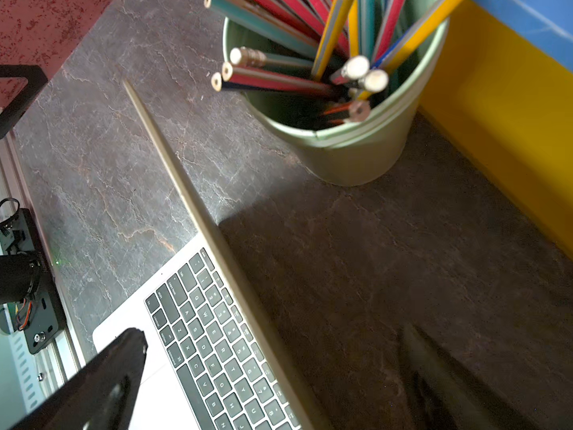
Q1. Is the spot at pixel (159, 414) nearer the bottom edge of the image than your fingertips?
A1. Yes.

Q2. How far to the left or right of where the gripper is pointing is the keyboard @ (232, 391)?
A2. Close to 3 cm left.

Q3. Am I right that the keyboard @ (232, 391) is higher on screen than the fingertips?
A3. No.

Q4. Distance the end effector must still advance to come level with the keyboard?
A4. It's 9 cm.

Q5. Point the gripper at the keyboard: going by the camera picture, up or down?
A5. It has to go down to point at the keyboard.

